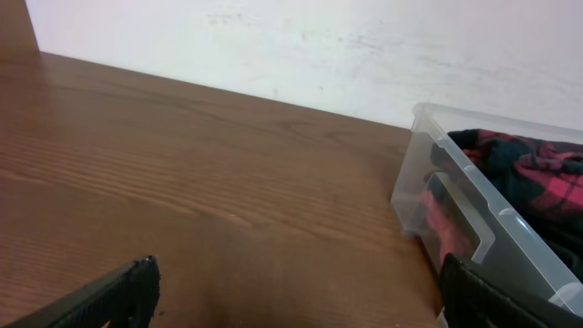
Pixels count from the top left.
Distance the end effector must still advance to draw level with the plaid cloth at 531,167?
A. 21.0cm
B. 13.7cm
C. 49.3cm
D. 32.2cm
B.
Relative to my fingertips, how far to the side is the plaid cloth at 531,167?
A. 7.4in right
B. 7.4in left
A.
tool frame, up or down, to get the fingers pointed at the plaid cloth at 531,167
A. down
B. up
A.
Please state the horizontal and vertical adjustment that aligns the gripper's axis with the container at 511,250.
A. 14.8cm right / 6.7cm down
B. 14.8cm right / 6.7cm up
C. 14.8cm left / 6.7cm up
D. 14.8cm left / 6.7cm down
A.
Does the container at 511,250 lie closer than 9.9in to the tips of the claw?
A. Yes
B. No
A.
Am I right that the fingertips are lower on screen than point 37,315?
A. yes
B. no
B.
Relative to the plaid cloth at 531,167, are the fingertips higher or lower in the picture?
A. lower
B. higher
A.
